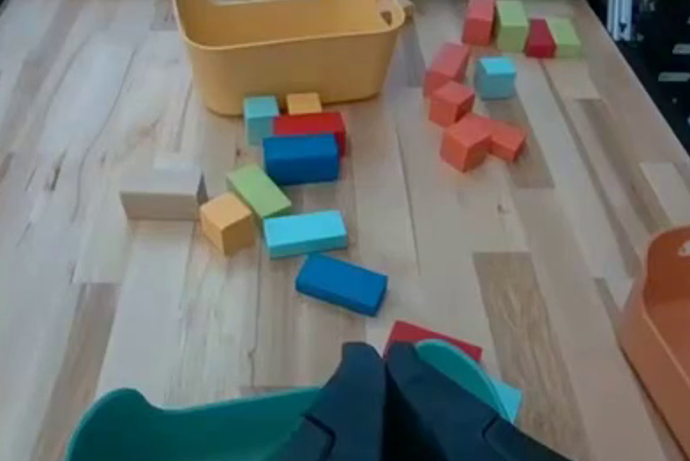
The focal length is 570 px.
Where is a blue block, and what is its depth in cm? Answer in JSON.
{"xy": [332, 279], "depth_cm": 40.5}
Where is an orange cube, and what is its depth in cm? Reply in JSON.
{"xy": [466, 142], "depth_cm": 48.6}
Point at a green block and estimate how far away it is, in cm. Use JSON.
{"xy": [255, 188], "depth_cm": 46.2}
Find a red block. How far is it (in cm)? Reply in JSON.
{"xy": [290, 124], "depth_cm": 49.4}
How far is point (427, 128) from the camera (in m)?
0.542
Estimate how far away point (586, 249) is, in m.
0.451
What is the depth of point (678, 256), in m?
0.367
